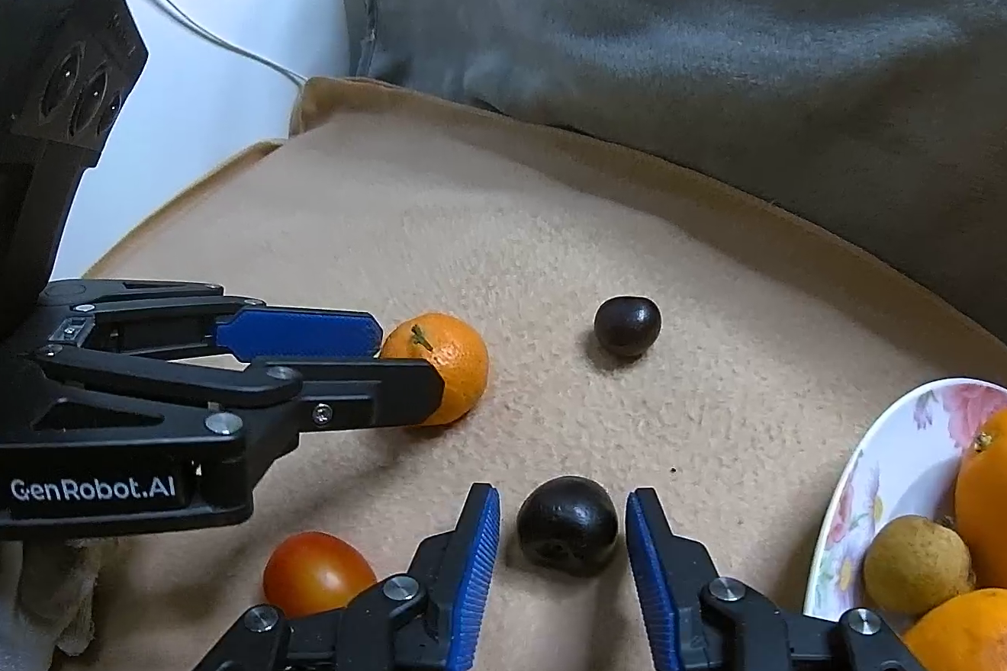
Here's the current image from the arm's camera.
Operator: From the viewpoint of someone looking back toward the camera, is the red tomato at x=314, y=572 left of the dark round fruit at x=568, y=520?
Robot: No.
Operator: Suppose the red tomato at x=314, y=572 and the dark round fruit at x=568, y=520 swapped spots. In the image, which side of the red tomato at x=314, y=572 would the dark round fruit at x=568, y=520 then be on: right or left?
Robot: Left.
